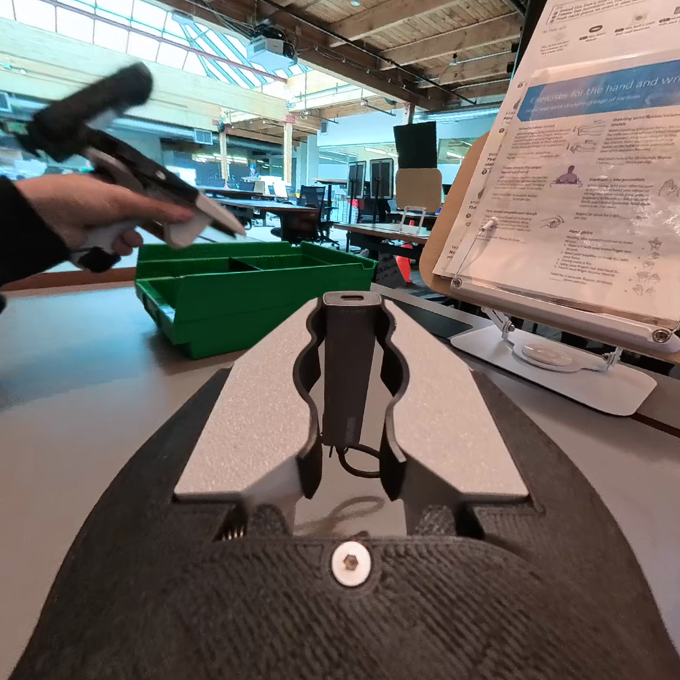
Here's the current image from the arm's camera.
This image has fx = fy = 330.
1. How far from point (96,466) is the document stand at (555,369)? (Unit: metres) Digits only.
0.485
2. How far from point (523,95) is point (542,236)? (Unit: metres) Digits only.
0.205
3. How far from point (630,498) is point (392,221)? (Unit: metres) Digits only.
4.920
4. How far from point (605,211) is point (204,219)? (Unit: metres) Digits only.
0.417
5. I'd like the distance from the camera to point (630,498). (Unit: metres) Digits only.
0.244
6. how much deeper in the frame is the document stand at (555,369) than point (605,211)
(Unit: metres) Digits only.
0.091
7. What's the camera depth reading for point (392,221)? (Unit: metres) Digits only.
4.766
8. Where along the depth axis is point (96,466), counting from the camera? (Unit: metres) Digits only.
0.243
